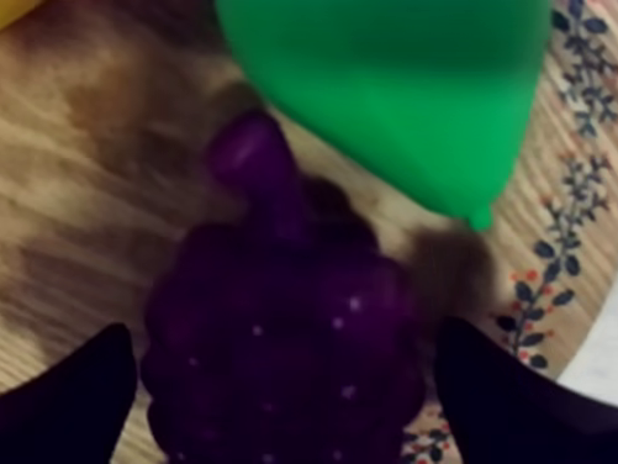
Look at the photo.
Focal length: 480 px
Along the camera's viewing axis, the green pear @ <395, 88> is seven centimetres out.
Measured in 3D, the distance from the green pear @ <395, 88> to the spot at <159, 259> is eight centimetres.
In this image, the spot at <152, 443> is behind the spot at <260, 186> by roughly six centimetres.
Checking the spot at <70, 231> against the spot at <465, 73>, the farther from the camera turns out to be the spot at <70, 231>.
In the comparison between the spot at <254, 153> and the spot at <159, 259>, the closer to the camera is the spot at <254, 153>.
The spot at <136, 285> appears at a camera distance of thirteen centimetres.
From the spot at <260, 186> to the spot at <70, 231> it is seven centimetres.
